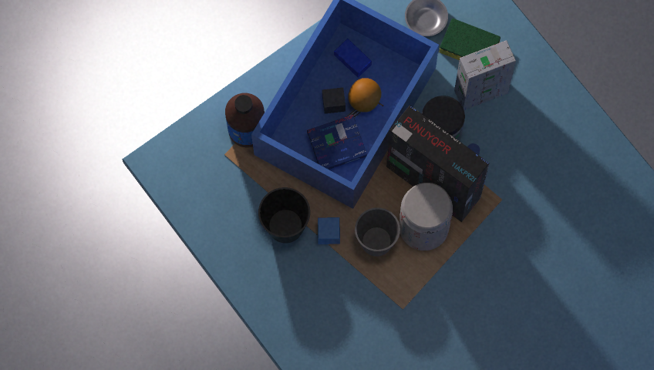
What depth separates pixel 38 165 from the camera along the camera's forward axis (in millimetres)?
4426

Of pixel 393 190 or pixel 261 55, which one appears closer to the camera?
pixel 393 190

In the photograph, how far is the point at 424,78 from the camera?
11.483ft

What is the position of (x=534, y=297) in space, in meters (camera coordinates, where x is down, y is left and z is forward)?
(0.195, -0.359, 3.455)

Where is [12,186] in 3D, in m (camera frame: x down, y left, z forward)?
(0.003, 0.692, 4.413)

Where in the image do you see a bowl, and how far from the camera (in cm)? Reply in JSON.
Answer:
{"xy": [426, 17], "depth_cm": 359.6}

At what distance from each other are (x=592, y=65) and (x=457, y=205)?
1.17 m

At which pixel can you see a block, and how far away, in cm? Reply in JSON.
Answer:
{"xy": [333, 100], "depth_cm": 351.5}

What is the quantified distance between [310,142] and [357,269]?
0.24m

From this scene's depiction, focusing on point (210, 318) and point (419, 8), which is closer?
point (419, 8)

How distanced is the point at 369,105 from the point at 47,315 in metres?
1.16

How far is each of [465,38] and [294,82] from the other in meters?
0.33

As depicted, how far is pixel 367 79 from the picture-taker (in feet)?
11.48

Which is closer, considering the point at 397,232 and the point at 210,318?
the point at 397,232

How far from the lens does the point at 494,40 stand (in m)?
3.56

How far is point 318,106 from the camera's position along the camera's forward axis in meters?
3.55

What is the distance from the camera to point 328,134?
349.3cm

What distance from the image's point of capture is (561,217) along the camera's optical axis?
11.465ft

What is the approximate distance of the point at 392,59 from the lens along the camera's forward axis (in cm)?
357.2
